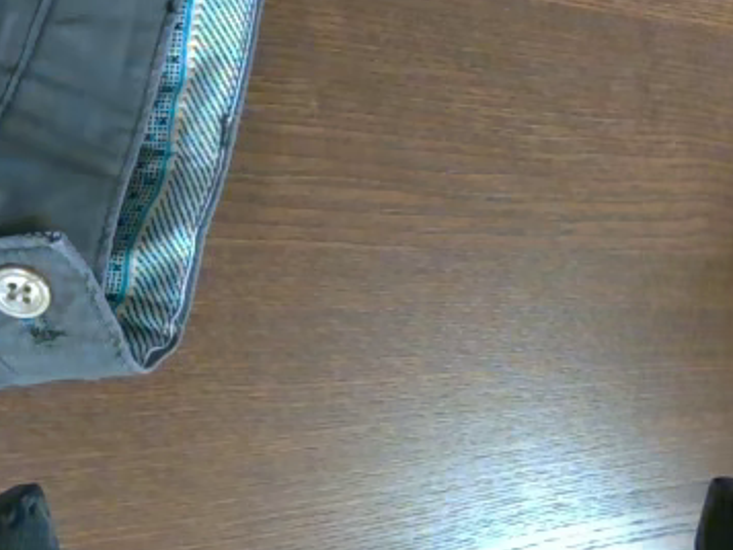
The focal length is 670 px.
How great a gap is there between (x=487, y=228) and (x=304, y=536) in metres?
0.145

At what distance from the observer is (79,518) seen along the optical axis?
0.235m

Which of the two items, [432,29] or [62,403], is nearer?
[62,403]

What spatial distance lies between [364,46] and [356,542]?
0.197 meters

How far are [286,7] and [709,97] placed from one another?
204mm

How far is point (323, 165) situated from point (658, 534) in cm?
24.2

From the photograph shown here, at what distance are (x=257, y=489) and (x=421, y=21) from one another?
193mm

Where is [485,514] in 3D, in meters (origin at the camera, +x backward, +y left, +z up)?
(-0.288, -0.052, -0.105)

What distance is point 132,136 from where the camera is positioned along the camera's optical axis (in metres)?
0.199

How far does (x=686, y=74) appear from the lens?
0.308m

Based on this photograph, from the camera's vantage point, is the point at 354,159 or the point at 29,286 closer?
the point at 29,286

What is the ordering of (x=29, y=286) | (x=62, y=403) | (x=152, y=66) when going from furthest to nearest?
1. (x=62, y=403)
2. (x=152, y=66)
3. (x=29, y=286)

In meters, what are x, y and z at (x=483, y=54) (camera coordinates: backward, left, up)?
(-0.273, -0.048, 0.090)

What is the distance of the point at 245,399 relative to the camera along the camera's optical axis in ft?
0.825

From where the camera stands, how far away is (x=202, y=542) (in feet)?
0.819

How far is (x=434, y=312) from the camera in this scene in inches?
10.78

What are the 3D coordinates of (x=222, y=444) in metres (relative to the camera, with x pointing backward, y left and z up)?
(-0.250, 0.054, -0.063)

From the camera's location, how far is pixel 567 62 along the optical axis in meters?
0.286

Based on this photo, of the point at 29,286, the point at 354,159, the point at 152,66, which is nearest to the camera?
the point at 29,286

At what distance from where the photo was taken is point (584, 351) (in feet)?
0.982

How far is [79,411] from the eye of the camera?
0.233m

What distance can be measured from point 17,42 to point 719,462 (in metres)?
0.351

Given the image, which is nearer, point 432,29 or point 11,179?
point 11,179
